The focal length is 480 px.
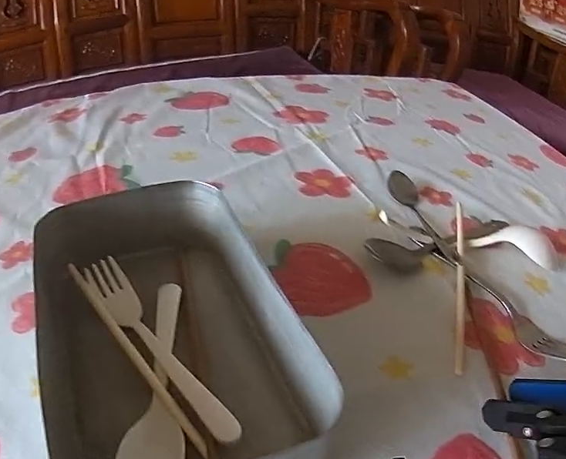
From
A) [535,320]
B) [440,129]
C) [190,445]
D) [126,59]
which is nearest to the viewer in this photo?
[190,445]

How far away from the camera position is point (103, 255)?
317 mm

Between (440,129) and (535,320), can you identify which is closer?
(535,320)

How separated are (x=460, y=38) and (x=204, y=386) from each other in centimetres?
91.3

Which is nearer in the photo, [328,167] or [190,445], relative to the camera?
[190,445]

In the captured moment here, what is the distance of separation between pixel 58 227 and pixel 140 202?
0.190ft

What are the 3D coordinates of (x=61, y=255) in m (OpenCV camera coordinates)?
(-0.145, 0.012, 0.290)

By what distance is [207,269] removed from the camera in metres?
0.322

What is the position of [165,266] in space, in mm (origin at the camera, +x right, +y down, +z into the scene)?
(-81, 24, 322)

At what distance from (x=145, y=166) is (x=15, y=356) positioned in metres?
0.246

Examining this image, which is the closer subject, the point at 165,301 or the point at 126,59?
the point at 165,301

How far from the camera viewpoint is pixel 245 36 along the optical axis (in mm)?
1295

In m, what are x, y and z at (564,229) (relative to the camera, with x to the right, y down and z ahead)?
(0.290, -0.016, 0.433)

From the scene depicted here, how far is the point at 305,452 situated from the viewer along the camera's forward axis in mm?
163

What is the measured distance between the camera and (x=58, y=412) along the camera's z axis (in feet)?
0.617

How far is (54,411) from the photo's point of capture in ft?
0.587

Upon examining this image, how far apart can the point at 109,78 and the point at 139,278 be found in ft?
3.117

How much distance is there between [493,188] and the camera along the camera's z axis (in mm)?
482

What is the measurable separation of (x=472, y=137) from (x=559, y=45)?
1110mm

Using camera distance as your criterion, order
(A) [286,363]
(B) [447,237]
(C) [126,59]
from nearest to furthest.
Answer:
(A) [286,363], (B) [447,237], (C) [126,59]

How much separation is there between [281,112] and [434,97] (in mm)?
294

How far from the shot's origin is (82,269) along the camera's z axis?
309mm

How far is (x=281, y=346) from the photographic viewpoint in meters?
0.248
